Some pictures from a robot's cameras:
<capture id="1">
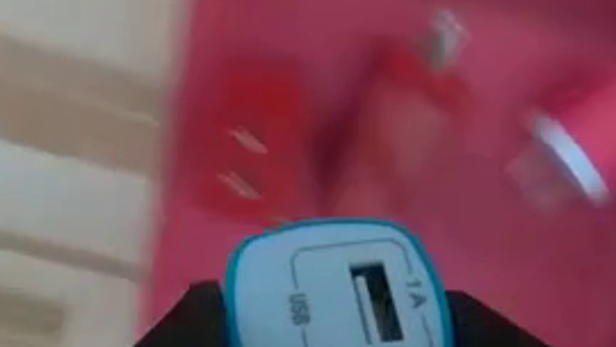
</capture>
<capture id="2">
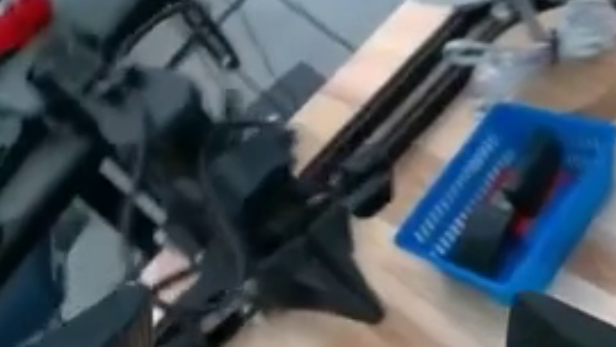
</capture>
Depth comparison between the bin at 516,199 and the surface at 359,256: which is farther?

surface at 359,256

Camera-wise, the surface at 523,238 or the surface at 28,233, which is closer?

surface at 523,238

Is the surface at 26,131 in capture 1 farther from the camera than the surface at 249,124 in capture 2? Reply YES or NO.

NO

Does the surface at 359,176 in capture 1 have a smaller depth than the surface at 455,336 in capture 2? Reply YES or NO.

YES

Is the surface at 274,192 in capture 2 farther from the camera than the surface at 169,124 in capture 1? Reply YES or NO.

YES

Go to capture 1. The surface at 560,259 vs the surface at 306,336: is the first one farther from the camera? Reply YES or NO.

YES

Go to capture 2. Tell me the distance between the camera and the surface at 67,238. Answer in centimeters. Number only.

185.1

